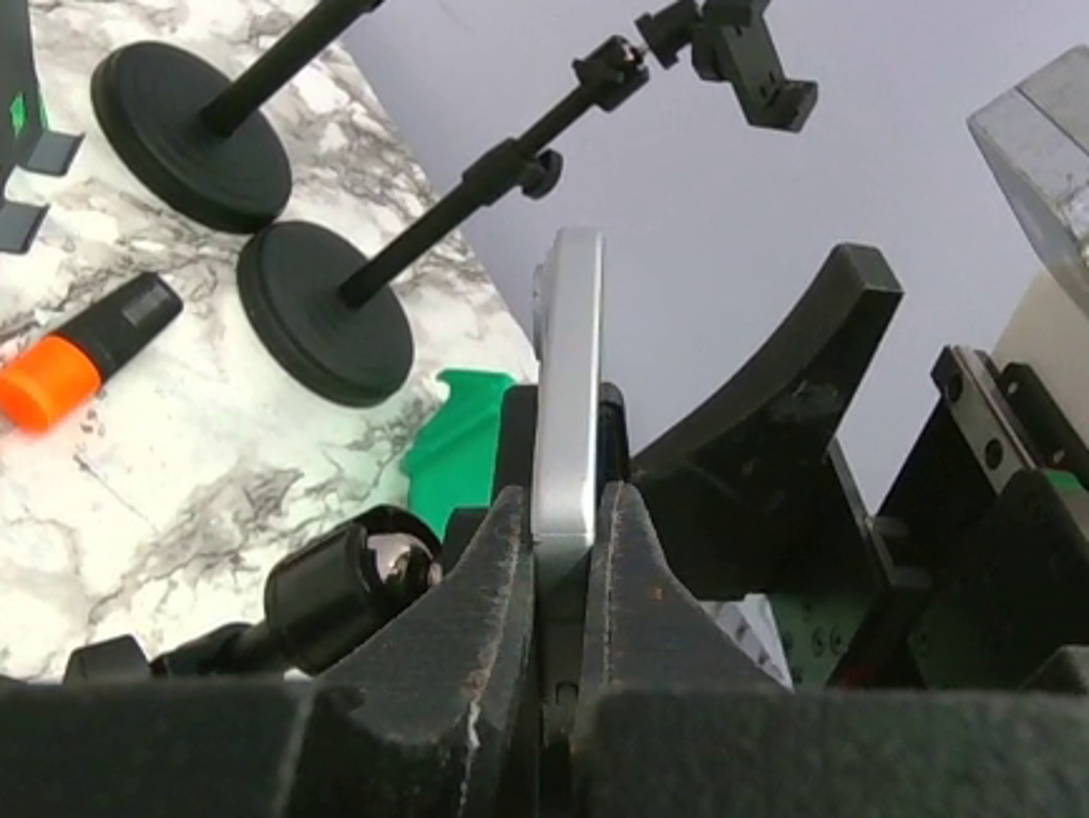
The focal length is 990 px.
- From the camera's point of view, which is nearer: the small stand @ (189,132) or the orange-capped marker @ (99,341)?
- the orange-capped marker
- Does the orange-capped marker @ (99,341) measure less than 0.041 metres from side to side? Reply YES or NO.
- YES
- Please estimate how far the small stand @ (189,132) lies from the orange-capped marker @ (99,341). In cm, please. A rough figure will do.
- around 16 centimetres
